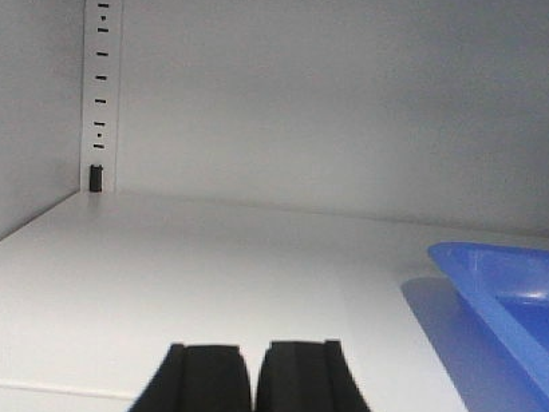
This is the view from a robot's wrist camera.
Tell me the distance between the camera and the tray near x=510, y=289. Measure in centimetres. Format: JSON
=> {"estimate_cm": 38.5}
How far from the camera would you say the spot at pixel x=419, y=165 is? Measure in centimetres. Format: JSON
=> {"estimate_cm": 57.7}
Which is the more distant of the spot at pixel x=169, y=400 and the spot at pixel x=303, y=302? Format: JSON
=> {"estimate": "spot at pixel x=303, y=302"}
depth from camera for the spot at pixel x=351, y=218
Measure in centimetres. Format: JSON
=> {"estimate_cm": 57.0}
Along the viewing direction, how far away is the spot at pixel x=430, y=286? Measure in centimetres. Format: JSON
=> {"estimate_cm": 40.8}
What depth does the camera see the spot at pixel x=540, y=408 at? Measure in centimetres. Format: JSON
=> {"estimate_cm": 26.8}
what depth is the spot at pixel x=504, y=154 at
Measure in centimetres. Format: JSON
=> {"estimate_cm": 57.6}
